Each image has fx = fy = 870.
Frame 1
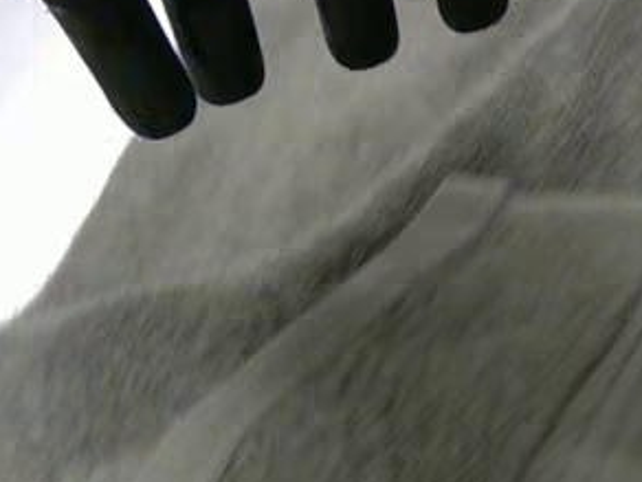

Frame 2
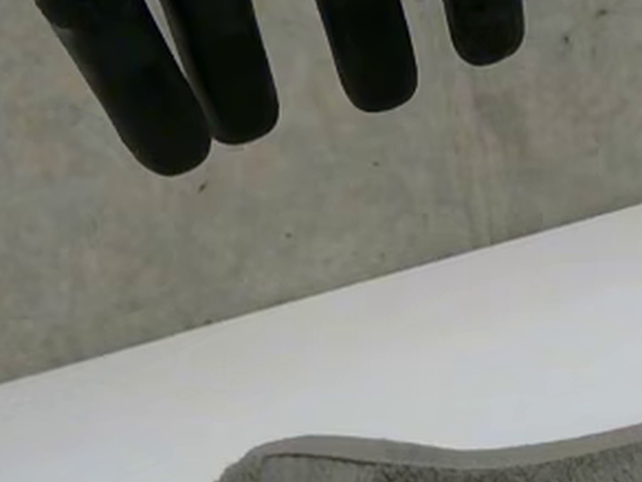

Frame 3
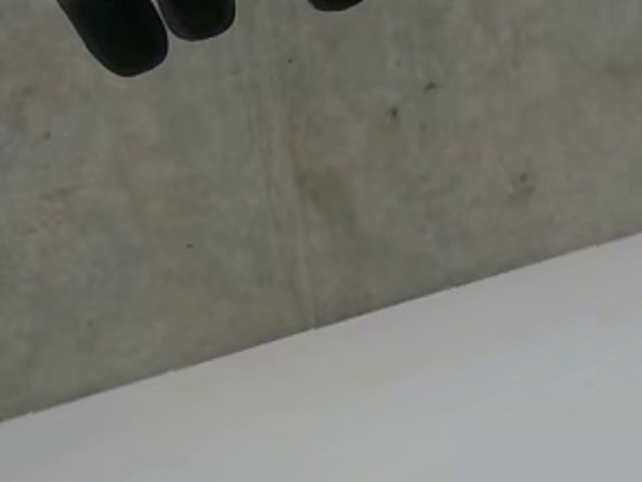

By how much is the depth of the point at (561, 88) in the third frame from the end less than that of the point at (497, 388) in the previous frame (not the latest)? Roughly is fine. 27 centimetres.
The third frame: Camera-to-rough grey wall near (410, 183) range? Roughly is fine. ~71 centimetres.
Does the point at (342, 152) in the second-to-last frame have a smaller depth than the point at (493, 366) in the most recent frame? Nope.
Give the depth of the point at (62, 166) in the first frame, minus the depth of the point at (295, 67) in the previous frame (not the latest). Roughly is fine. -20 centimetres.
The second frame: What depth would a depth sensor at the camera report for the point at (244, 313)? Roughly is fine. ~67 centimetres.
